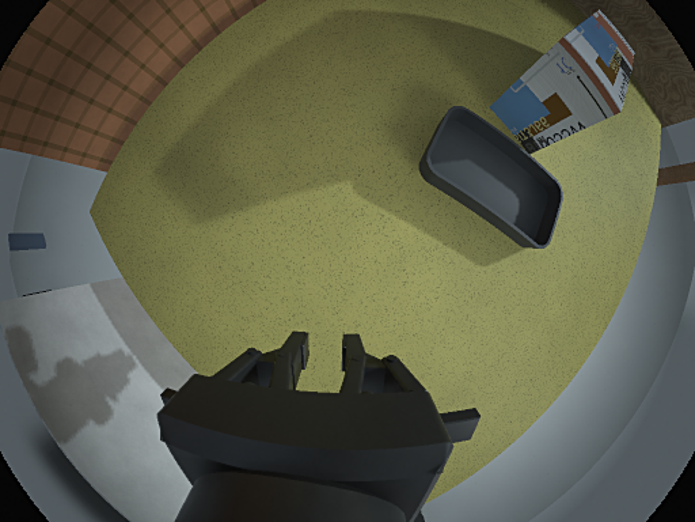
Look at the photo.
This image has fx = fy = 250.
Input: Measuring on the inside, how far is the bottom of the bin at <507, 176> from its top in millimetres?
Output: 21 mm
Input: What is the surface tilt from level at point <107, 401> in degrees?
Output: 90 degrees
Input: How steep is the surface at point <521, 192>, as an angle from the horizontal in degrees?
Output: 0 degrees
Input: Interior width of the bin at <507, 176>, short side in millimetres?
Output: 67 mm
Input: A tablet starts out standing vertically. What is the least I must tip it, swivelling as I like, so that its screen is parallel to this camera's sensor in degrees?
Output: 86 degrees
